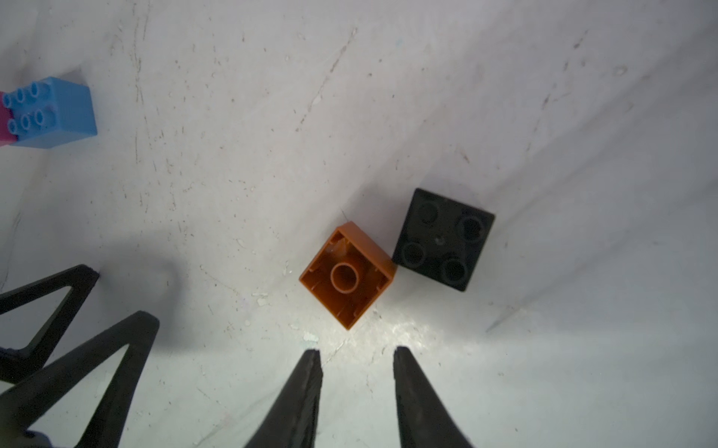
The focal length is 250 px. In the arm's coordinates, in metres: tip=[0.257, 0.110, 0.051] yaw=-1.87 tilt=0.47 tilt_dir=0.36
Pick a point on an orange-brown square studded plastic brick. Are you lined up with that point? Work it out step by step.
Orange-brown square studded plastic brick: pixel (350, 273)
Spot straight below the gripper: (379, 314)
Error right in the image: about -0.010 m
Error up in the image: about 0.025 m
Image right, in the arm's axes = (cos(yaw), sin(yaw)) = (cos(-1.87), sin(-1.87)) = (-0.295, -0.956)
Image up, in the arm's axes = (-sin(yaw), cos(yaw)) = (0.956, -0.295)
Move = error right * image right + error up * image up = -0.010 * (-0.295, -0.956) + 0.025 * (0.956, -0.295) = (0.027, 0.002) m
Target = tip + move = (0.257, 0.110) + (0.027, 0.002) = (0.284, 0.112) m
Distance to move = sqrt(0.027^2 + 0.002^2) = 0.027 m
Lined up (within 0.02 m)? 0.027 >= 0.02, so no
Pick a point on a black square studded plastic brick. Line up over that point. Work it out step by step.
Black square studded plastic brick: pixel (445, 230)
Spot straight below the gripper: (379, 314)
Error right in the image: about 0.031 m
Error up in the image: about 0.046 m
Image right, in the arm's axes = (cos(yaw), sin(yaw)) = (cos(-1.87), sin(-1.87)) = (-0.295, -0.956)
Image up, in the arm's axes = (-sin(yaw), cos(yaw)) = (0.956, -0.295)
Move = error right * image right + error up * image up = 0.031 * (-0.295, -0.956) + 0.046 * (0.956, -0.295) = (0.035, -0.043) m
Target = tip + move = (0.257, 0.110) + (0.035, -0.043) = (0.292, 0.067) m
Distance to move = sqrt(0.035^2 + (-0.043)^2) = 0.055 m
Lined up before the move (within 0.02 m)? 0.055 >= 0.02, so no
